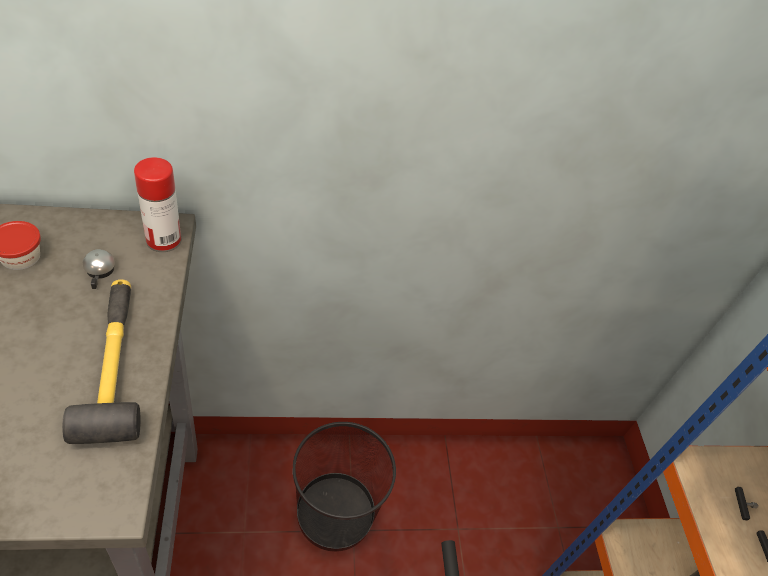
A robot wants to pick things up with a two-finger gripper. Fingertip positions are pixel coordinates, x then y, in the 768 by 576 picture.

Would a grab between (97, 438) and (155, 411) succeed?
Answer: No

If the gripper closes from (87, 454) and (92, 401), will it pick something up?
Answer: Yes

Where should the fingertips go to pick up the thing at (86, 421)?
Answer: [[92, 454], [107, 400]]

